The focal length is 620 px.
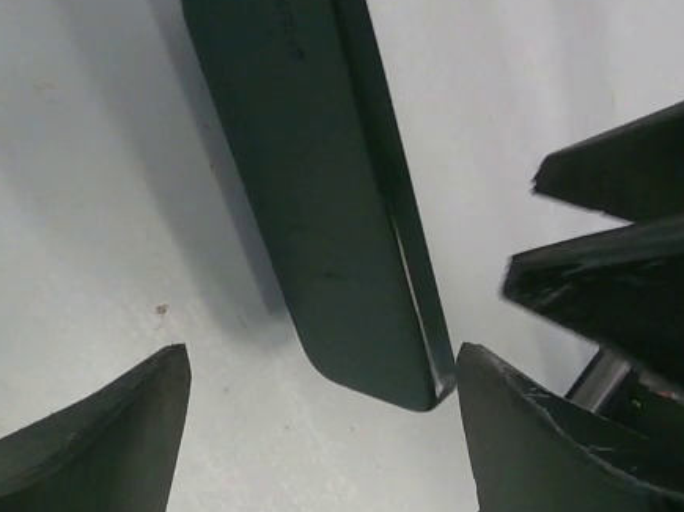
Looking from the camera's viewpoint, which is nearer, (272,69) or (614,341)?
(614,341)

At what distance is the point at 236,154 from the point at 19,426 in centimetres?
11.9

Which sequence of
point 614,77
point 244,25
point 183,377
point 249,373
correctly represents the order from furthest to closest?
point 614,77 > point 249,373 > point 244,25 > point 183,377

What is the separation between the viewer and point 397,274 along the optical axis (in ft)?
0.63

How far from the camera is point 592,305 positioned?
143mm

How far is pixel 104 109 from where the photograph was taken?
0.20 m

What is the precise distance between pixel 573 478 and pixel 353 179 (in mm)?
122

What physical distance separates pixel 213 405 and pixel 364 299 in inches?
3.34

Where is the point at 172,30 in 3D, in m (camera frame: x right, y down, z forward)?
(-0.060, -0.080, 0.218)

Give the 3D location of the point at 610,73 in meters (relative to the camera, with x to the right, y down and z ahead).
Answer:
(0.189, -0.129, 0.437)

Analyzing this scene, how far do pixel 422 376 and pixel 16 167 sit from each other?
146 millimetres

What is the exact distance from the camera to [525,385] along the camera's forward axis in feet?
0.37

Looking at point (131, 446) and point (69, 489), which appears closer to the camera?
point (69, 489)

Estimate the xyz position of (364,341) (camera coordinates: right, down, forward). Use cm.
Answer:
(0.8, 3.1, 22.1)

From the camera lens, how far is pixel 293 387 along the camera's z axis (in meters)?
0.28

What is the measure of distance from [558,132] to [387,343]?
0.823 ft

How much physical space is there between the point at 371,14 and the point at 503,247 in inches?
6.44

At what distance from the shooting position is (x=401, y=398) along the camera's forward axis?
21.6cm

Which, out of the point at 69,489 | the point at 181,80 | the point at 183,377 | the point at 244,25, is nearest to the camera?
the point at 69,489

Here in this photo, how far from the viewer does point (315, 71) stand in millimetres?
178

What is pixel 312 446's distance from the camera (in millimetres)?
288

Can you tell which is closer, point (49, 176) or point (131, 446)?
point (131, 446)

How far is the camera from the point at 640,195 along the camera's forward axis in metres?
0.18
